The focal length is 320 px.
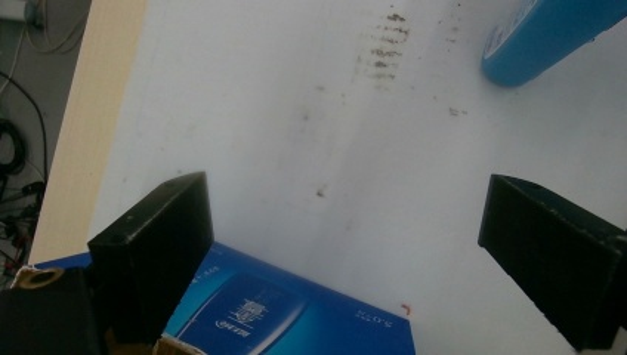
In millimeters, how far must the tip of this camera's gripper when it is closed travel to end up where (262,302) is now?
161

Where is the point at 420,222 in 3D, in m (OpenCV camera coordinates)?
(0.099, 0.041, 0.297)

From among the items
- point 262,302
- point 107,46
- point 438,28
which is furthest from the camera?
point 107,46

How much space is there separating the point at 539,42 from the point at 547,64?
32 mm

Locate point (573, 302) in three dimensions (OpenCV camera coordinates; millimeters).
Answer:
(54, 26, 67)

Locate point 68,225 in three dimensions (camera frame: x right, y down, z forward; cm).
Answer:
(-29.5, 5.7, 38.2)

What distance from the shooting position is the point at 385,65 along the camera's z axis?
0.301 metres

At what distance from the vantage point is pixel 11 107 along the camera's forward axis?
4.036 ft

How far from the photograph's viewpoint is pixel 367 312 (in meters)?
0.284

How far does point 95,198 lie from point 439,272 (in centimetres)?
38.5

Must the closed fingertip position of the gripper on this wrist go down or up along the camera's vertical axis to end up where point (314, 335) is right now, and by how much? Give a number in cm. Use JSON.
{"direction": "down", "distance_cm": 10.1}

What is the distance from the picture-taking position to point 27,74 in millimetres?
1216

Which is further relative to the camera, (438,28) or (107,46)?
(107,46)

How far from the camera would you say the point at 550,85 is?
0.275 metres

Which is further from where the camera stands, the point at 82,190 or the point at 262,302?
the point at 82,190

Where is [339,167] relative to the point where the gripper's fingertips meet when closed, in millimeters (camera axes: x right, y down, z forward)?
(15, -17, 198)

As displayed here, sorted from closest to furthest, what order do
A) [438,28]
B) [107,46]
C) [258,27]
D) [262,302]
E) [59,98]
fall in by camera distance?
[262,302]
[438,28]
[258,27]
[107,46]
[59,98]

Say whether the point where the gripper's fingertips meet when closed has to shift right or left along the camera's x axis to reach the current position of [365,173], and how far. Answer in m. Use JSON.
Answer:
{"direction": "right", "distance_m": 0.040}

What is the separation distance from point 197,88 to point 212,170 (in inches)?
3.52

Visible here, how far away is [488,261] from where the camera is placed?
28.7 cm

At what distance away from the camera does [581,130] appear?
0.889 ft

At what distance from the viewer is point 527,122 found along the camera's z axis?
279 mm

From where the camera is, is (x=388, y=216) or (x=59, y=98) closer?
(x=388, y=216)

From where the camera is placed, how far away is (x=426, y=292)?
297 mm

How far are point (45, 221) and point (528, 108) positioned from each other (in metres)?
0.544

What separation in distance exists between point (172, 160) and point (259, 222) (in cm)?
11.9

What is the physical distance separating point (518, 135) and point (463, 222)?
3.55 inches
